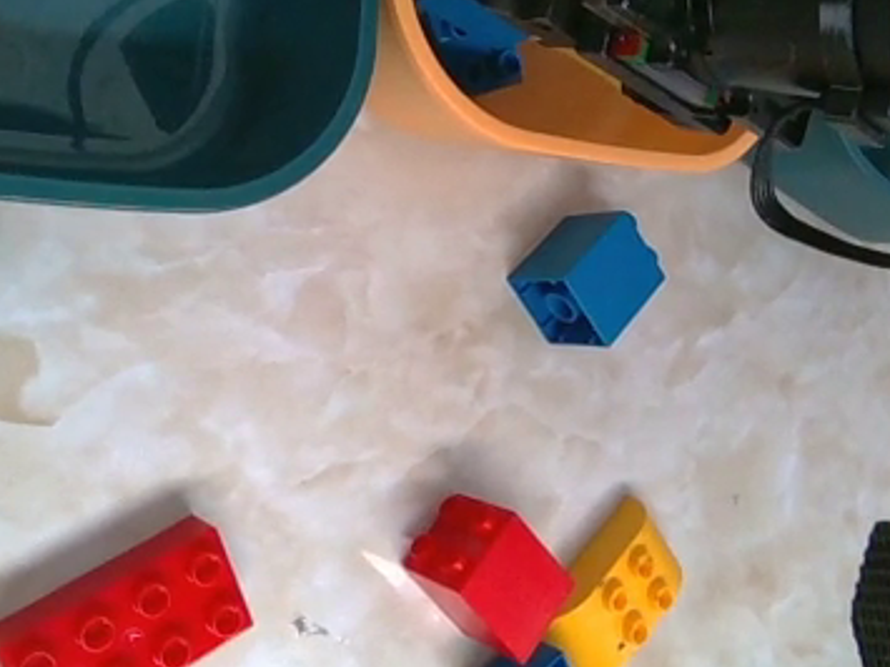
With the origin at the red cube at [487, 572] and x increasing to the right in the image, is the red plate brick at [116, 630]'s x coordinate positive or negative?
(a) positive
(b) negative
=> b
If the yellow brick at [625, 588] and the red plate brick at [116, 630] were packed in a box in reverse order from how the photo shows them, which side would the red plate brick at [116, 630] be on, left or right?
(a) right
(b) left
=> a
